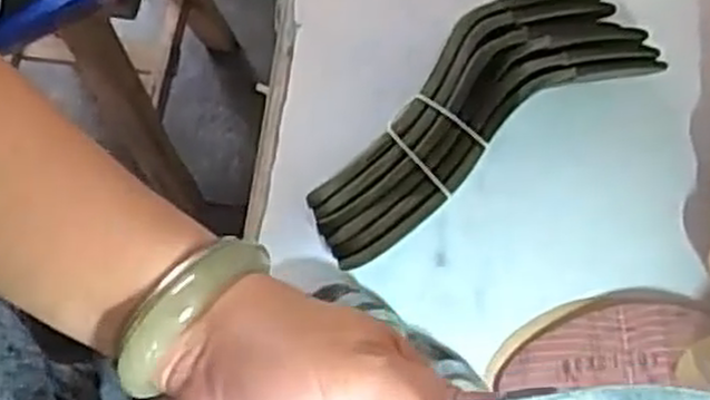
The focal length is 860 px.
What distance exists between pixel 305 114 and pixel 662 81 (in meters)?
0.233

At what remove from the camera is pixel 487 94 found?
1.666ft

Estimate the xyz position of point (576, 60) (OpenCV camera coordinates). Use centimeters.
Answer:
(12.8, -8.1, 50.4)

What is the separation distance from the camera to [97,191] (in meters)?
0.301

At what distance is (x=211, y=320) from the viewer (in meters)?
0.283

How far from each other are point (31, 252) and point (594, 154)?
1.257 ft

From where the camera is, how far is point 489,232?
0.558 m

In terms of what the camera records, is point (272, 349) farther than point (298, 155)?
No

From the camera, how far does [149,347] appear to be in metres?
0.289

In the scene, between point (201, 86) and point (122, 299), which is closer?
point (122, 299)

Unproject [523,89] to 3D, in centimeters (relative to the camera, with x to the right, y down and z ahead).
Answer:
(9.8, -6.4, 50.6)

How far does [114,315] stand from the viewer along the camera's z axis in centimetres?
29.3

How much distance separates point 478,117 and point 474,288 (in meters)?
0.112

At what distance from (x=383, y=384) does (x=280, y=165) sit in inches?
12.40

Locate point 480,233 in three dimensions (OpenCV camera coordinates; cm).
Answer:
(8.1, 2.2, 55.7)

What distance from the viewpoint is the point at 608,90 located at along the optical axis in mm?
566

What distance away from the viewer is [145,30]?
143.6 centimetres

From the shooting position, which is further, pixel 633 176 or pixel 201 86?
pixel 201 86

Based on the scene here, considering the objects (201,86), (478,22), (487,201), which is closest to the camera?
(478,22)

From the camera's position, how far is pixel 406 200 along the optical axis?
0.508 meters

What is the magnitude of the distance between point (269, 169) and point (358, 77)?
0.303ft

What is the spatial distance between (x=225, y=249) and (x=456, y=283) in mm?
276

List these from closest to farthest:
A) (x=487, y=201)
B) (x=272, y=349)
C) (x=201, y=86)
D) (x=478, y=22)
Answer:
(x=272, y=349) < (x=478, y=22) < (x=487, y=201) < (x=201, y=86)
